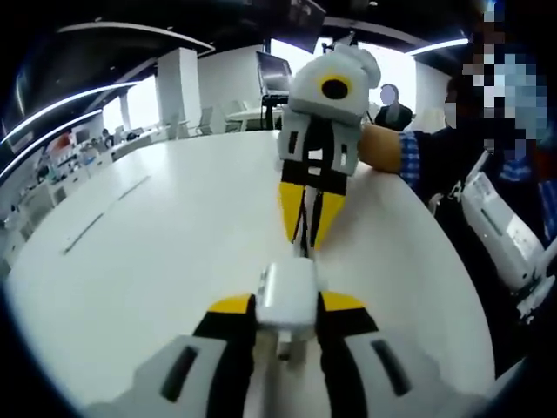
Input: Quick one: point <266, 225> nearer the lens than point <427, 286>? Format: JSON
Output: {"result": false}
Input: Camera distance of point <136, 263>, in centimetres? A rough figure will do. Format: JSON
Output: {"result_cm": 15}
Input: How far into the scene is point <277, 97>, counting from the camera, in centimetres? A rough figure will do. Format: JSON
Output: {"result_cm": 76}
